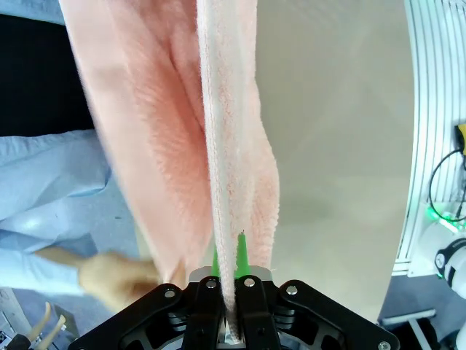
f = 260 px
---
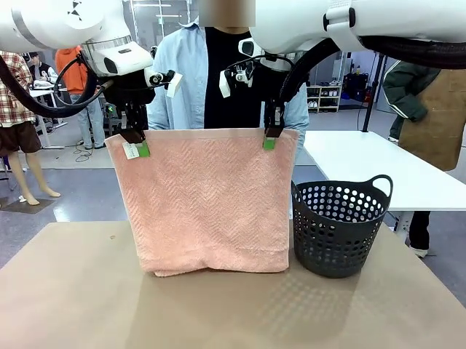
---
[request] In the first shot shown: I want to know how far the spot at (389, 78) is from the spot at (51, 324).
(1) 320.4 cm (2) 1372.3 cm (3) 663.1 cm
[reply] (1) 320.4 cm
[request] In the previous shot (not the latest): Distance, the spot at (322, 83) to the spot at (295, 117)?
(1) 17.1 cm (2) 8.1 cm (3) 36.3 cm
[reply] (2) 8.1 cm
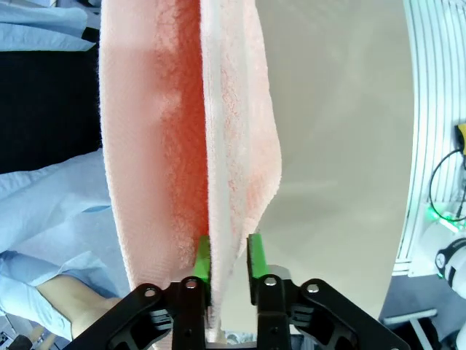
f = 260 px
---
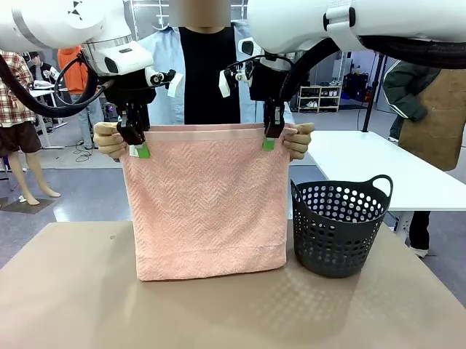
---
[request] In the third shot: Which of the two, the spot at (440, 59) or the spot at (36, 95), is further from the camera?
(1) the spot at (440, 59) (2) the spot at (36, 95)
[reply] (1) the spot at (440, 59)
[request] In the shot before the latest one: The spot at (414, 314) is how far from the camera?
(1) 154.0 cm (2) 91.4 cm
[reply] (1) 154.0 cm
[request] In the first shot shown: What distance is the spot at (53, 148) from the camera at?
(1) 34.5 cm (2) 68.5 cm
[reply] (1) 34.5 cm
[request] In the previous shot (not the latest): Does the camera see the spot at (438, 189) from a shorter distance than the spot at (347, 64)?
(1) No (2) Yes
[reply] (1) No
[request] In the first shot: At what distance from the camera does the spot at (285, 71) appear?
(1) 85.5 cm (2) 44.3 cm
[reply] (2) 44.3 cm
